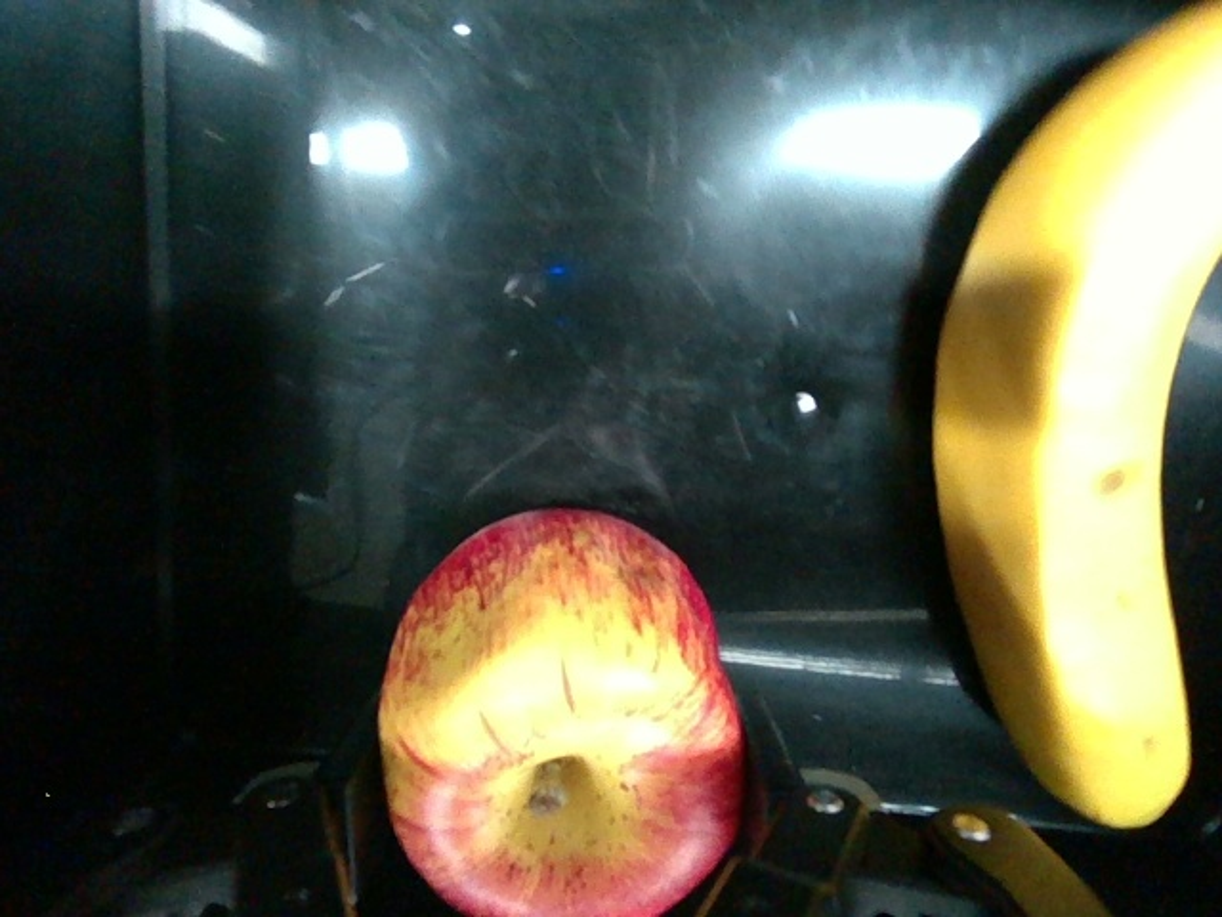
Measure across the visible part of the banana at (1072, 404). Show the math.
Real size ≈ 15.3 cm
Edge pixels: (1048, 787), (1093, 74)
Size in pixels = √((1093 − 1048)² + (787 − 74)²) = 714 px
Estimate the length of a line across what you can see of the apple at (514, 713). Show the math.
Real size ≈ 6.2 cm
Edge pixels: (379, 713), (737, 713)
Size in pixels = 737 − 379 = 358 px
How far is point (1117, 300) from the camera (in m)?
0.13
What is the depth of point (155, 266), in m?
0.16
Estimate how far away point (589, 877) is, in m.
0.12
